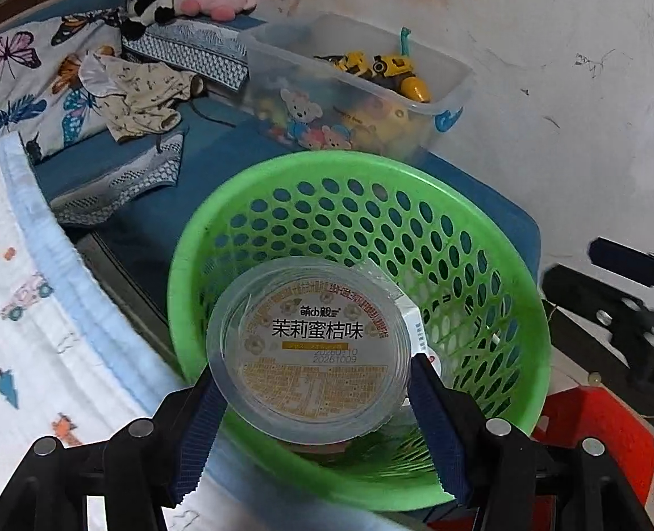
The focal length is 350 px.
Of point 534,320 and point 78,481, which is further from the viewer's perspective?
point 534,320

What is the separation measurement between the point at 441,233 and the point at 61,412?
33.1 cm

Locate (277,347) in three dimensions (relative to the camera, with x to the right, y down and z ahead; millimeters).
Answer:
(-15, 25, 106)

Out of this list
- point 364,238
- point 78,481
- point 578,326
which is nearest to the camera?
point 78,481

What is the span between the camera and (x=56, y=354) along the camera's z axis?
163 millimetres

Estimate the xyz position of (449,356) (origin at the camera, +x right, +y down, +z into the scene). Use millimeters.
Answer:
(121, 89, 321)

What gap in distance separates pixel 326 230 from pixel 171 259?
0.337m

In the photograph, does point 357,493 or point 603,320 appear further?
point 357,493

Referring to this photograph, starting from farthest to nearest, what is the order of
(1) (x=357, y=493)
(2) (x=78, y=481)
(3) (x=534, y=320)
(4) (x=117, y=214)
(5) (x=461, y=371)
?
(4) (x=117, y=214)
(5) (x=461, y=371)
(3) (x=534, y=320)
(1) (x=357, y=493)
(2) (x=78, y=481)

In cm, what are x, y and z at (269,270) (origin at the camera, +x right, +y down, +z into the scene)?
(-2.0, 0.2, 12.1)

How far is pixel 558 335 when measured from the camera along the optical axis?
96.4cm

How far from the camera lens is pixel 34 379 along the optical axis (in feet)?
0.495

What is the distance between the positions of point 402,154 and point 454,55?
1.014 ft

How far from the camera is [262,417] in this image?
98 mm

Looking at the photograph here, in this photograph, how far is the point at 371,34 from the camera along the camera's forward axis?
2.312ft

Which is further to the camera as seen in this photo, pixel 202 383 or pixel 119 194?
pixel 119 194

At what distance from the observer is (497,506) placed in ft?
0.153

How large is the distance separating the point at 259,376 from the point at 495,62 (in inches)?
31.28

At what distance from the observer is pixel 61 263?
0.198 metres

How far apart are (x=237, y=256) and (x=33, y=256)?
0.552ft

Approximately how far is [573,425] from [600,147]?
579 millimetres

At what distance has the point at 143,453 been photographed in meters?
0.060

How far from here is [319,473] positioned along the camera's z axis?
0.474 feet
